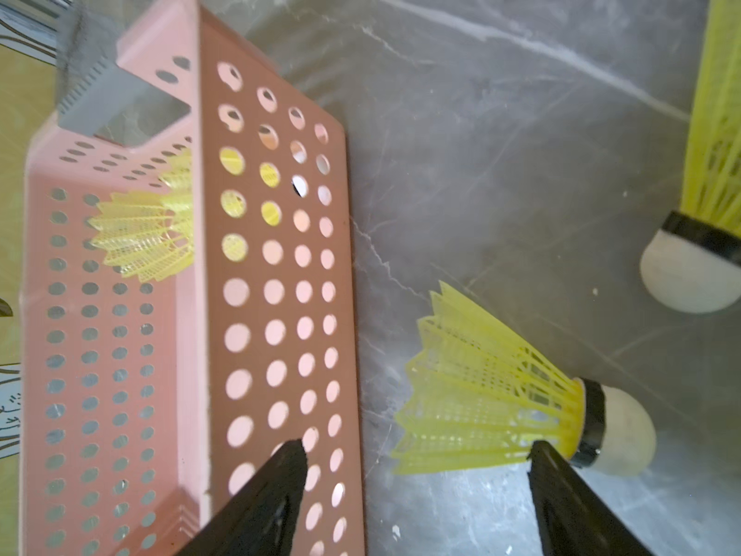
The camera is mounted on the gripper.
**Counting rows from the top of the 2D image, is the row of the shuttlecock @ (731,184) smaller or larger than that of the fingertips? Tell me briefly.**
The row number is smaller for the shuttlecock @ (731,184).

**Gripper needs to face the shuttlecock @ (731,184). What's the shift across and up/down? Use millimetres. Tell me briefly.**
It needs 87mm to the right and 72mm up.

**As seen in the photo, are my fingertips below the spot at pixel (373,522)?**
No.

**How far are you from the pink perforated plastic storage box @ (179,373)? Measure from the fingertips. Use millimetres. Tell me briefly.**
251mm.

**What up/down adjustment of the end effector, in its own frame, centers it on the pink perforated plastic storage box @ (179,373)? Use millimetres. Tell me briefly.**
It's 91mm down.

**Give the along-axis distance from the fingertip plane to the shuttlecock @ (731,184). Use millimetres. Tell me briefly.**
25mm more.

